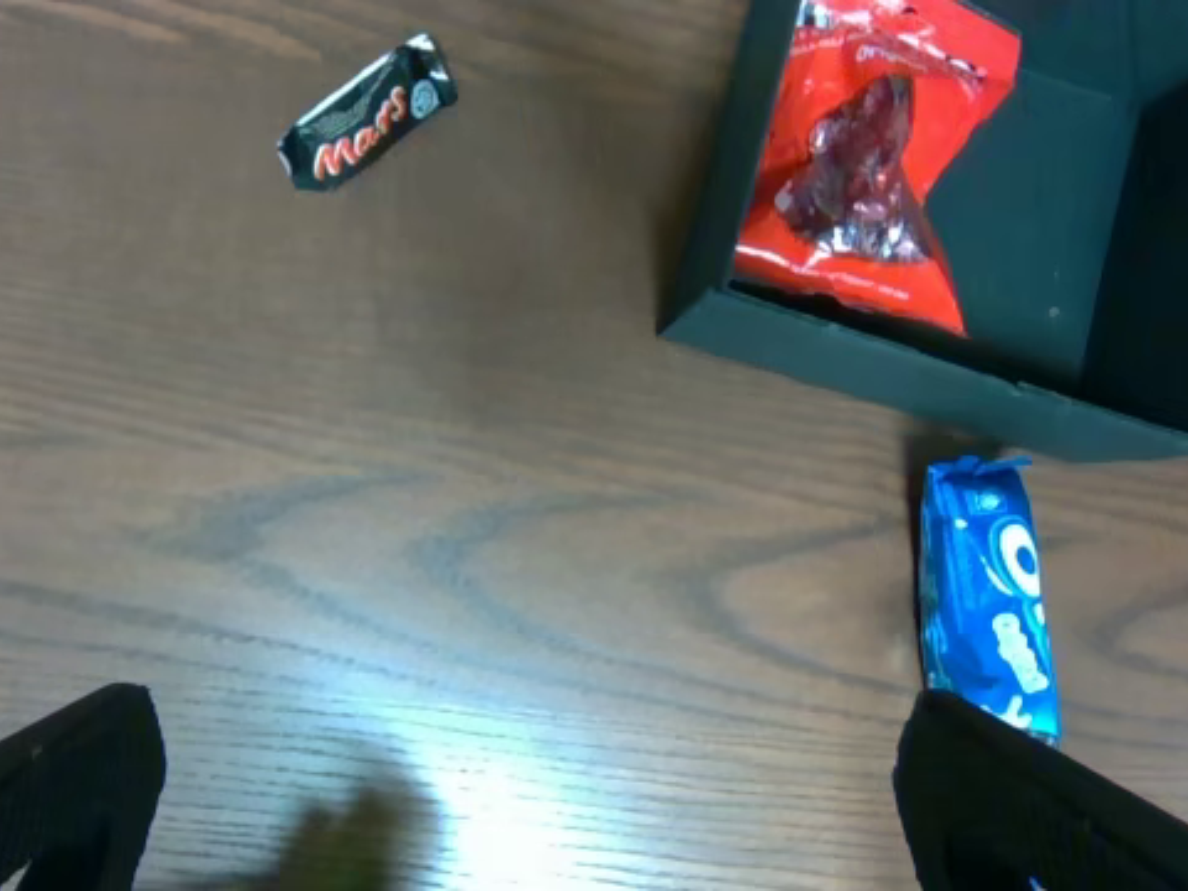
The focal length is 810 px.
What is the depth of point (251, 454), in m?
0.344
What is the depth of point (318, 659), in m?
0.340
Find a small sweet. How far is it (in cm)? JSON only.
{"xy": [372, 112], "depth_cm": 33.5}
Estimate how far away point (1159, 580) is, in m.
0.370
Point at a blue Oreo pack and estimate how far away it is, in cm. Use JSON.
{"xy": [981, 605], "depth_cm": 32.3}
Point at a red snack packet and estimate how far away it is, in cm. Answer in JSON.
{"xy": [899, 75], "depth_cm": 33.0}
